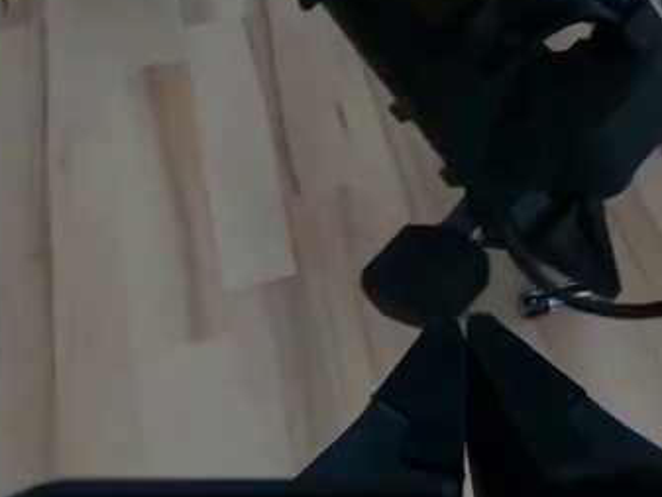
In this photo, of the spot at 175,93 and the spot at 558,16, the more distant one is the spot at 175,93.
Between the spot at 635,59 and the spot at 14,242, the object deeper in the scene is the spot at 14,242.
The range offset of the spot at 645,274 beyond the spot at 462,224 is 7.4 centimeters.
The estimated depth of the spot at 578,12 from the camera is 20.2 centimeters.
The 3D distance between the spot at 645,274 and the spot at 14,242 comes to 36.1 centimeters.
